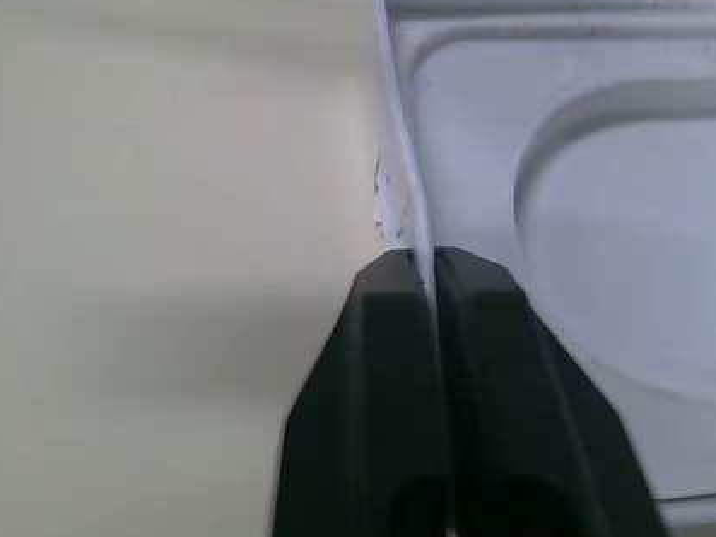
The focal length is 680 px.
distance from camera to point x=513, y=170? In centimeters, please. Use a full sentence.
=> In this image, the depth of point x=513, y=170 is roughly 11.3 cm.
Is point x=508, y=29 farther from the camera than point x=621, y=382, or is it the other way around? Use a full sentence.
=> Of point x=508, y=29 and point x=621, y=382, the more remote from the camera is point x=508, y=29.
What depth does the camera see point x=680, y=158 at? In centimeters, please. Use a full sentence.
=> From the viewpoint of this photo, point x=680, y=158 is 12.2 cm away.
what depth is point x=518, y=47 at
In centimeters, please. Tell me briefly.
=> Judging by eye, point x=518, y=47 is 12.0 cm from the camera.
